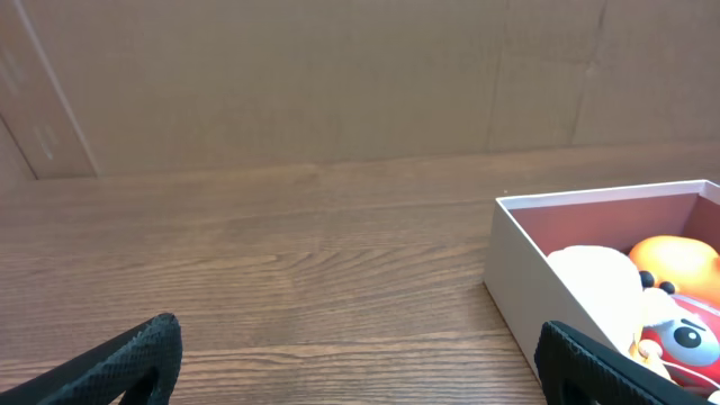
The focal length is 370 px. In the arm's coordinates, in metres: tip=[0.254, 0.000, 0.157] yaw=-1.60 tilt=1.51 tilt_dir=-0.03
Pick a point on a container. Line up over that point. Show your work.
Container: at (529, 276)
Where the gripper would land: below the image
Error right in the image ~ 0.118 m
Error up in the image ~ 0.135 m
Image right, in the arm's axes = (cos(yaw), sin(yaw)) = (cos(-1.60), sin(-1.60)) = (-0.029, -1.000)
Image up, in the arm's axes = (-sin(yaw), cos(yaw)) = (1.000, -0.029)
Move = error right * image right + error up * image up = 0.118 * (-0.029, -1.000) + 0.135 * (1.000, -0.029) = (0.132, -0.122) m
Target = tip + move = (0.254, 0.000) + (0.132, -0.122) = (0.386, -0.122) m
Distance to move = sqrt(0.132**2 + (-0.122)**2) = 0.180 m
Lined up before moving (within 0.02 m)? 0.180 >= 0.02, so no
